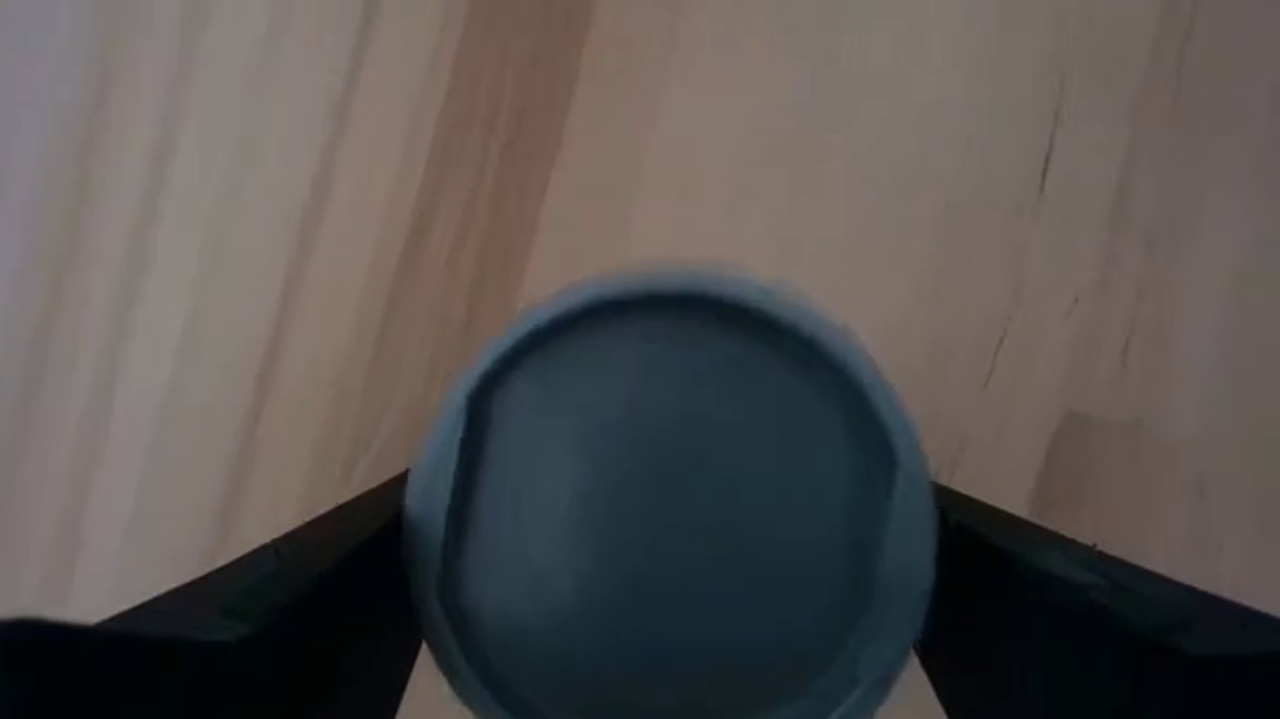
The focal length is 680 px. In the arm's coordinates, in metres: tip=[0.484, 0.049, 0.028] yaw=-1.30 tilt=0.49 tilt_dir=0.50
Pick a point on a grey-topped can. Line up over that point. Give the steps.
Grey-topped can: at (669, 511)
Going straight down, the gripper lands at: (674, 503)
Gap right in the image ≈ 0.000 m
Gap up in the image ≈ 0.000 m
Image right, in the arm's axes = (cos(yaw), sin(yaw)) = (cos(-1.30), sin(-1.30)) = (0.267, -0.964)
Image up, in the arm's axes = (-sin(yaw), cos(yaw)) = (0.964, 0.267)
Move = gap right × image right + gap up × image up = 0.000 × (0.267, -0.964) + 0.000 × (0.964, 0.267) = (0.000, 0.000) m
New position = tip + move = (0.484, 0.049) + (0.000, 0.000) = (0.484, 0.049) m
Distance to move = √(0.000² + 0.000²) = 0.000 m
Lined up already (within 0.02 m)? 0.000 < 0.02, so yes
